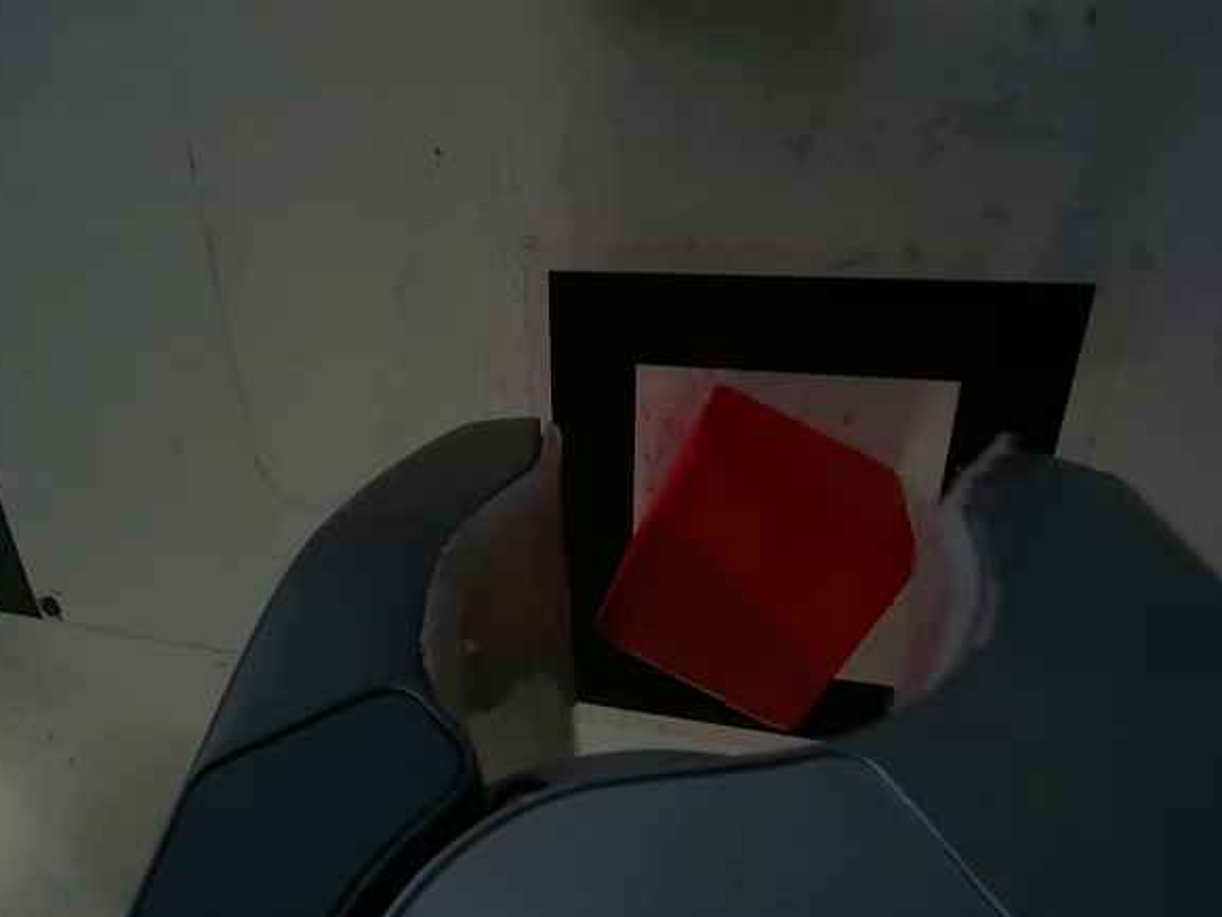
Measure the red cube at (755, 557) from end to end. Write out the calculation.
Actual span ≈ 4.0 cm
Edge pixels: (653, 504), (875, 620)
Span in pixels = √((875 − 653)² + (620 − 504)²) = 250 px
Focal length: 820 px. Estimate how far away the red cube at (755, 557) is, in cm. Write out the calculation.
Distance = focal length × actual span ÷ span in pixels = 820 × 4.0 ÷ 250 = 13.1 cm
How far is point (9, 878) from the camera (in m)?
0.330
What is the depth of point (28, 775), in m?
0.296
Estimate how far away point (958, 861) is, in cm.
5.4
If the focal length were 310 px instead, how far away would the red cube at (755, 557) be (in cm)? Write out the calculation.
Distance = focal length × actual span ÷ span in pixels = 310 × 4.0 ÷ 250 = 5.0 cm
